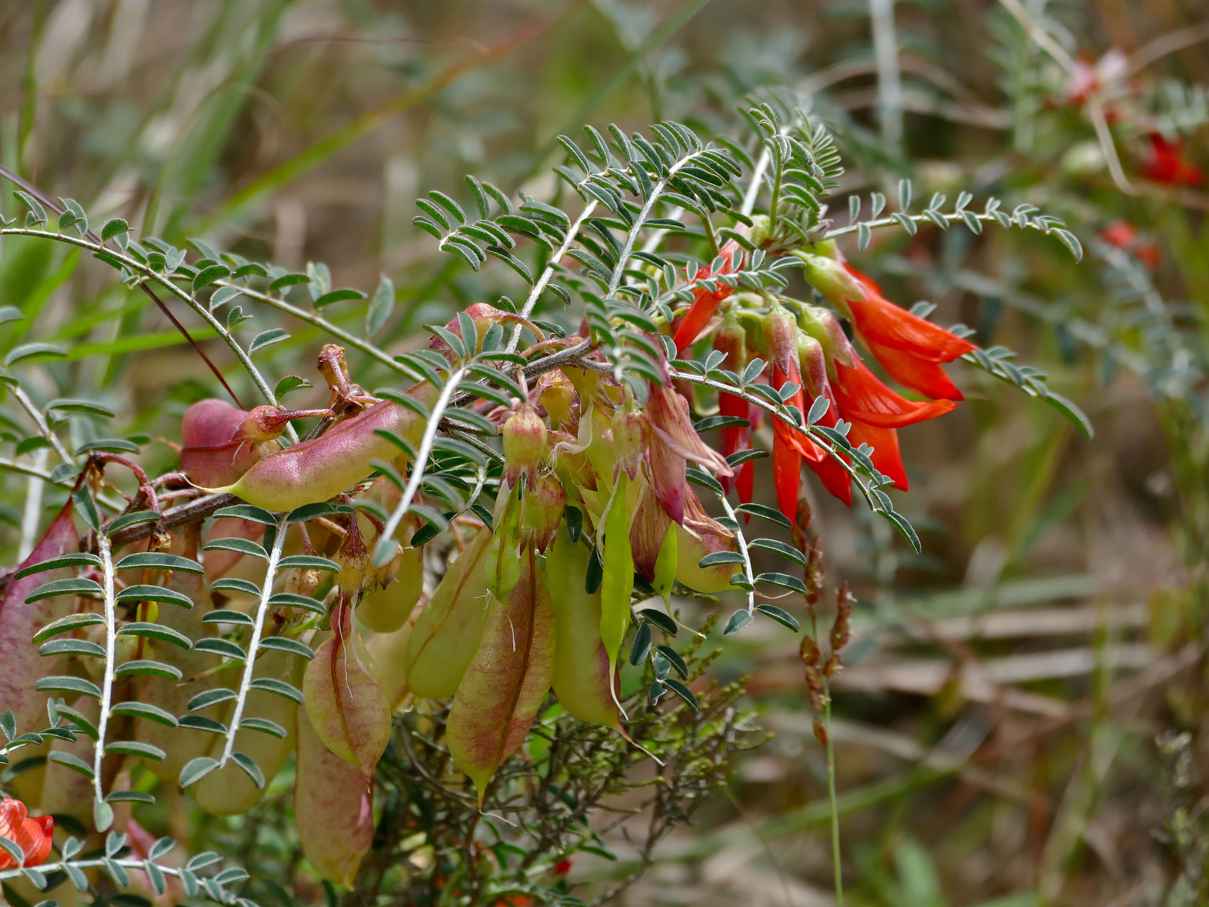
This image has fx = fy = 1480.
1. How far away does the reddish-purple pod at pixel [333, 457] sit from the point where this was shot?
Roughly 25.9 cm
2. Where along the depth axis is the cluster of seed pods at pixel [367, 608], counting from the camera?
Roughly 28.3 cm
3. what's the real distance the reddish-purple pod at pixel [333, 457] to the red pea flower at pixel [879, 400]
Roughly 10.5 cm
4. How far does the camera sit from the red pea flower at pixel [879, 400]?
Roughly 28.3 cm
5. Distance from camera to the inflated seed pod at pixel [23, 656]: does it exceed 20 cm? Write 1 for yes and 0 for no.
1
